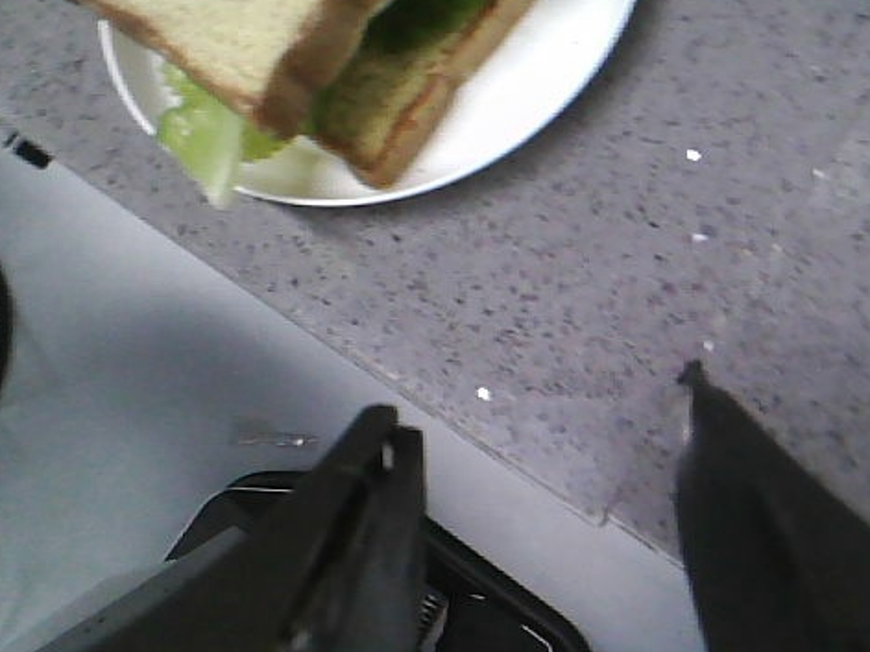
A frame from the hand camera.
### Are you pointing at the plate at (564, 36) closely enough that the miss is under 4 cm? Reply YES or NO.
YES.

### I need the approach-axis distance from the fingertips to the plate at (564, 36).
Around 19.8 cm.

